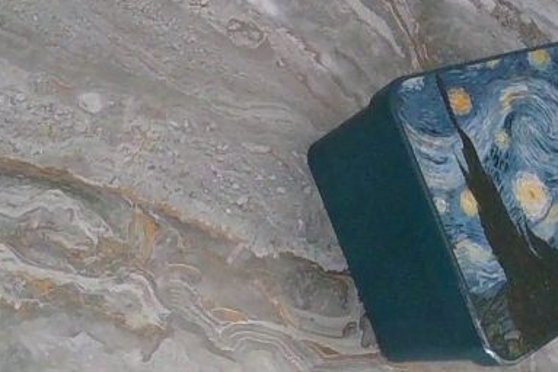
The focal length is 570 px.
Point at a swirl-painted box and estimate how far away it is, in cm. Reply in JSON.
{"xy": [496, 193], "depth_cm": 25.1}
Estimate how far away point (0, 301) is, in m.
0.222
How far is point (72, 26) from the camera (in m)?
0.263
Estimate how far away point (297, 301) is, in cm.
28.0
